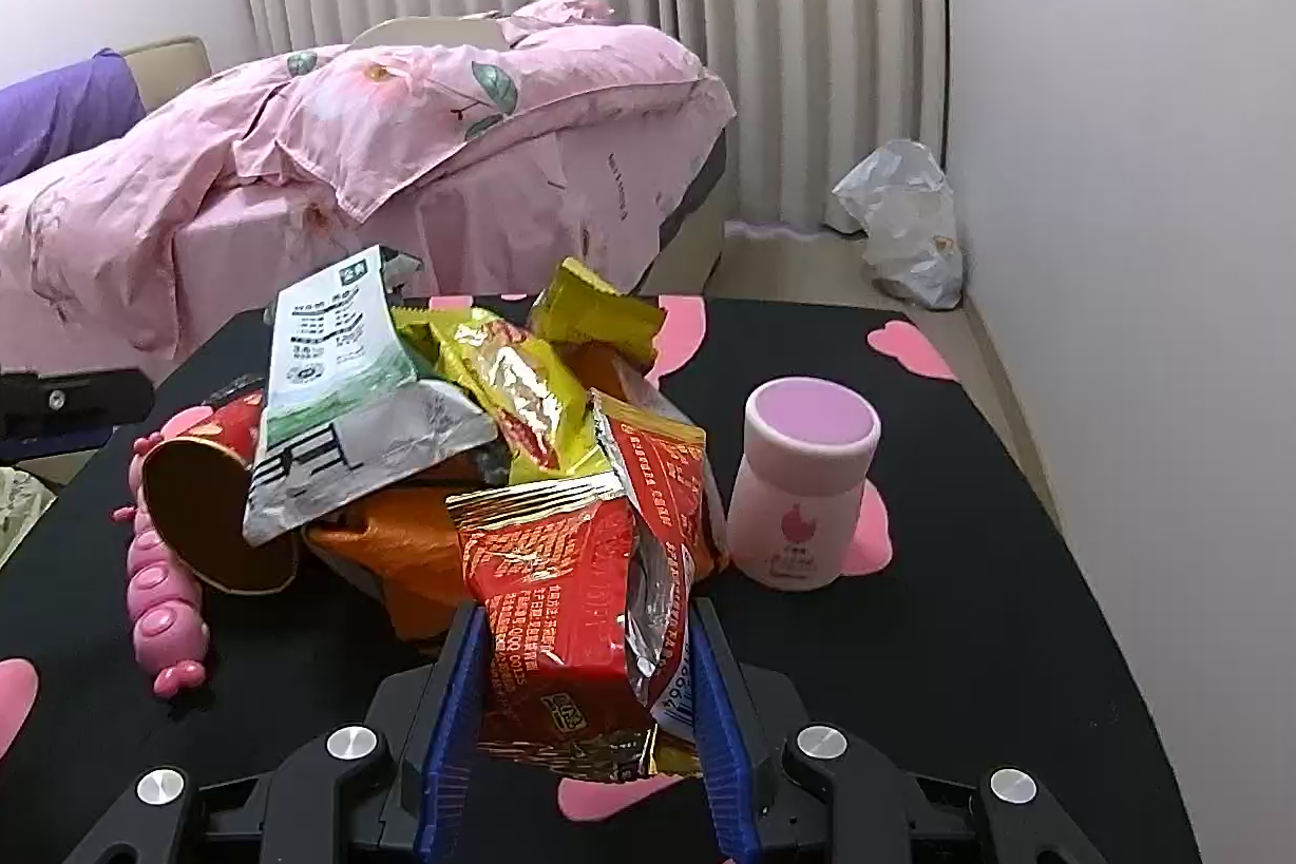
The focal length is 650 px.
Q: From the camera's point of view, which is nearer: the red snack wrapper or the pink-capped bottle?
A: the red snack wrapper
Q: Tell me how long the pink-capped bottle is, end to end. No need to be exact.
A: approx. 8 centimetres
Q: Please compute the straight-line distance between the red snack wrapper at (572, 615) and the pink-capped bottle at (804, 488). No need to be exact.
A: approx. 13 centimetres
